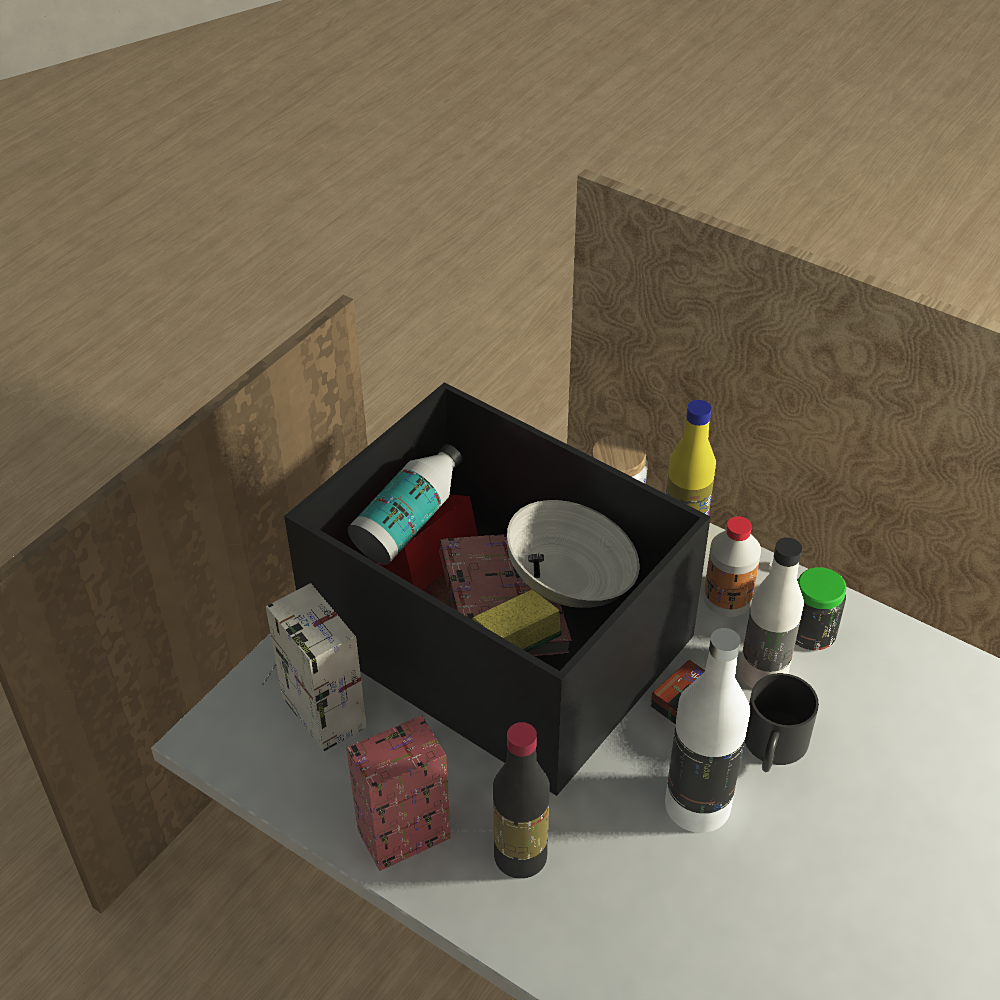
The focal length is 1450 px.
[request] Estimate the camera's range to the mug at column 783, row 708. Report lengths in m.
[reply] 1.76m.
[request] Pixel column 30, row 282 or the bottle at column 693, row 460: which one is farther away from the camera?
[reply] Pixel column 30, row 282.
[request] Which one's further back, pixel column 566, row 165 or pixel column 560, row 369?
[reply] Pixel column 566, row 165.
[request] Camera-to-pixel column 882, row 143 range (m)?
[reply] 3.88m.
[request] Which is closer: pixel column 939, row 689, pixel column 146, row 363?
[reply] Pixel column 939, row 689.
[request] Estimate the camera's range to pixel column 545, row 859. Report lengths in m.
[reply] 1.62m.
